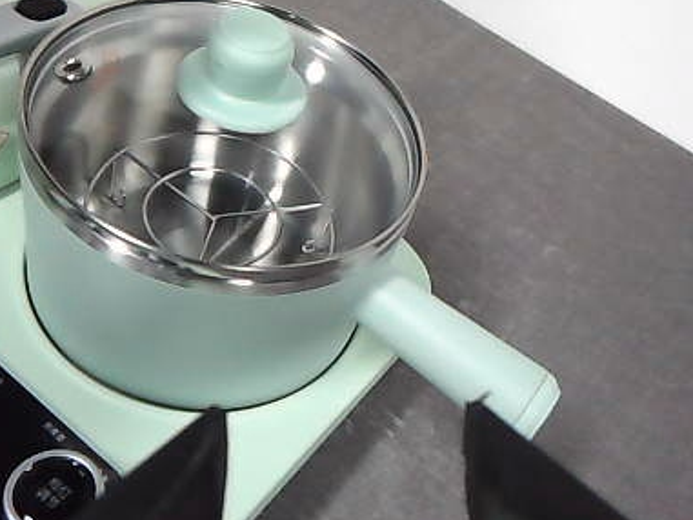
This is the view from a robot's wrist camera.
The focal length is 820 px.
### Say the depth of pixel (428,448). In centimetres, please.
41.8 centimetres

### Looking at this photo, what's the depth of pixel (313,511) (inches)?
15.0 inches

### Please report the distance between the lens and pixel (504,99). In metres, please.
0.635 metres

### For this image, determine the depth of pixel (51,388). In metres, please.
0.326 metres

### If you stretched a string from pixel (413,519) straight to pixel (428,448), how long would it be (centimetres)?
3.9 centimetres

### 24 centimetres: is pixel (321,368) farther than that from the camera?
yes

